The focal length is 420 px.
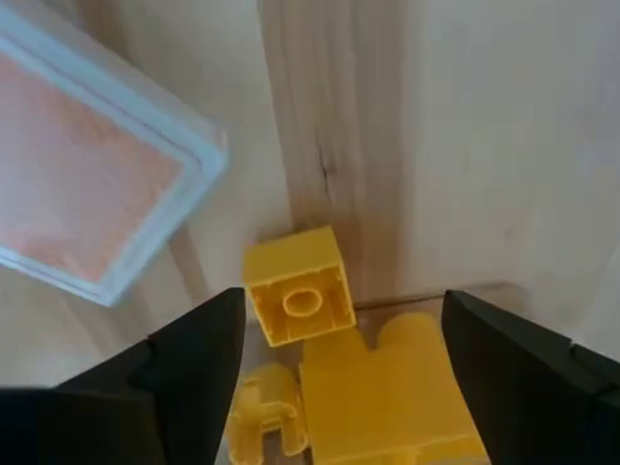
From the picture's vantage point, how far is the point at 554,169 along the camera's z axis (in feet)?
0.498

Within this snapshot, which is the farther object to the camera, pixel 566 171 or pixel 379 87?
pixel 566 171

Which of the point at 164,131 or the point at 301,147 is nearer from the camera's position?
the point at 164,131

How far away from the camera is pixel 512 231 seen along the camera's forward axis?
167 mm

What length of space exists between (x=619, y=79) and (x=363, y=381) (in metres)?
0.131

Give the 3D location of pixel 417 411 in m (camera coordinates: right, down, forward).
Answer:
(0.036, 0.060, 0.140)

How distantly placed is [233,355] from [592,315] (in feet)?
0.639

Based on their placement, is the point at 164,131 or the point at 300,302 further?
the point at 300,302

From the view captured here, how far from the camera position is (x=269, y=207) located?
14.4 cm

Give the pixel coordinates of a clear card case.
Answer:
(47, 168)

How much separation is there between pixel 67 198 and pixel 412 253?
0.120 meters

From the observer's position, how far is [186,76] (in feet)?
0.379

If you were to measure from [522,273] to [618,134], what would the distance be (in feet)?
0.211

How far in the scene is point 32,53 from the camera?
0.297 feet

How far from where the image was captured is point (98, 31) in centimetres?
10.6

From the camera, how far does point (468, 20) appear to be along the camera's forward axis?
0.117 meters

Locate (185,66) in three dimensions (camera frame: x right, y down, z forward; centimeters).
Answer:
(-3.4, -4.5, 11.4)

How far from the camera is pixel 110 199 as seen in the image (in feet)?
0.373

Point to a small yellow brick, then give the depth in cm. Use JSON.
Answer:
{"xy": [299, 301], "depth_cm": 14.5}
